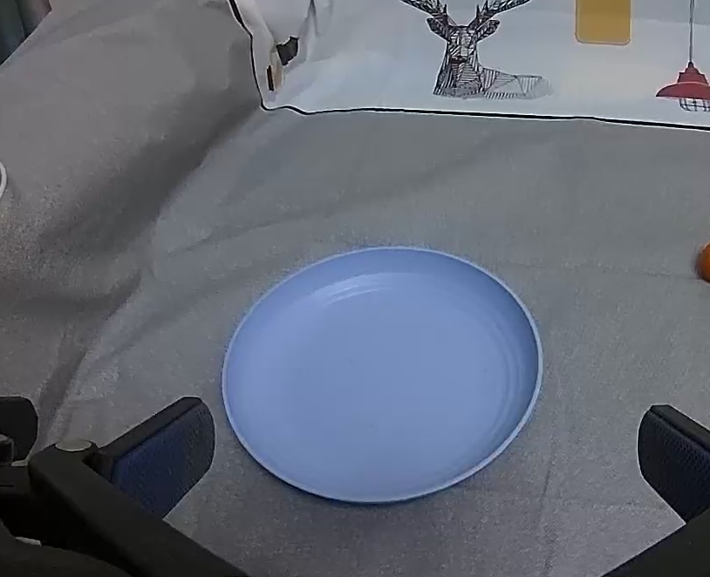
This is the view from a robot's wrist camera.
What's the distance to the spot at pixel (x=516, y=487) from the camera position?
0.345 m.
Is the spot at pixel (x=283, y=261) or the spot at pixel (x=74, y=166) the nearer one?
The spot at pixel (x=74, y=166).
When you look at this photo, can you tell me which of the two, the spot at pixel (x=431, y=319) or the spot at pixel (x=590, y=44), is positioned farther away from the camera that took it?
The spot at pixel (x=590, y=44).
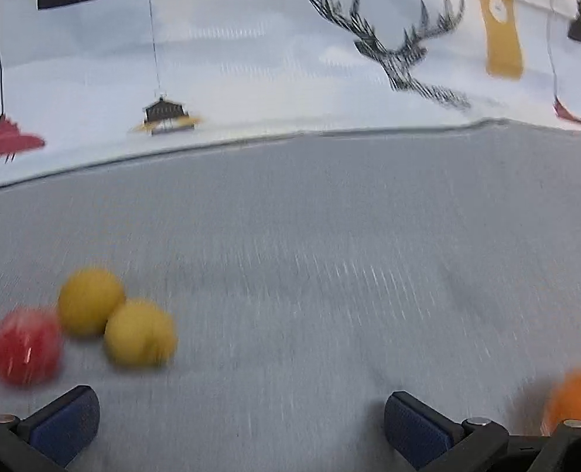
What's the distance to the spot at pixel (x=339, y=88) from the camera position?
0.370 m.
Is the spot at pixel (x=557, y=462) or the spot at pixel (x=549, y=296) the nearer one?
The spot at pixel (x=557, y=462).
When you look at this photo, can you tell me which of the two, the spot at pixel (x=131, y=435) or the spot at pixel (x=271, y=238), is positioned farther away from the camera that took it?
The spot at pixel (x=271, y=238).
